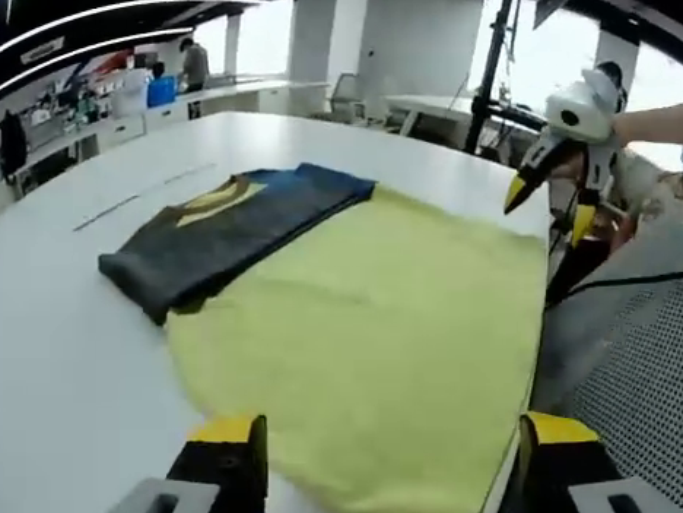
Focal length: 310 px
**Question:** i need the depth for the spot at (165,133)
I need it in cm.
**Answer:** 84.2 cm

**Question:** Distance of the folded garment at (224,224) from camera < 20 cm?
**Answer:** Nope

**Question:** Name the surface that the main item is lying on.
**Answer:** A white tabletop

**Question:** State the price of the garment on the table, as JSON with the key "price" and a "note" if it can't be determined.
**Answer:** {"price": null, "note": "The price can't be told from the photo."}

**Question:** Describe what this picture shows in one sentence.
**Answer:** A yellow-green garment with a dark section lies partly folded on a white table, with black-and-yellow gripper tips at the bottom edge and another gripper on the right.

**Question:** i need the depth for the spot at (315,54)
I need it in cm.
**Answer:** 376.9 cm

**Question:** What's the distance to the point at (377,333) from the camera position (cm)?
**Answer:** 21.2 cm

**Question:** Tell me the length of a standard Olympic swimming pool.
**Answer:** A standard Olympic swimming pool is 50 metres long.

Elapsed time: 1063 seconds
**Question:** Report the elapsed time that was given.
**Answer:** 1063 seconds

